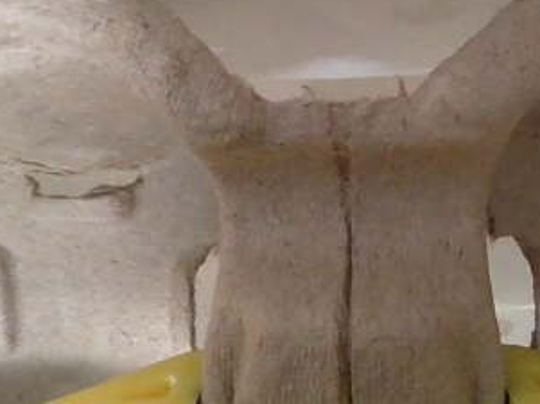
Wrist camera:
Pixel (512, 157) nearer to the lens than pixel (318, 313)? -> No
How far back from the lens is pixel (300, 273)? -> ~74 millimetres
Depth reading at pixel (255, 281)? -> ~75 millimetres
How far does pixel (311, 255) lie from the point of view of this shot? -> ~74 millimetres
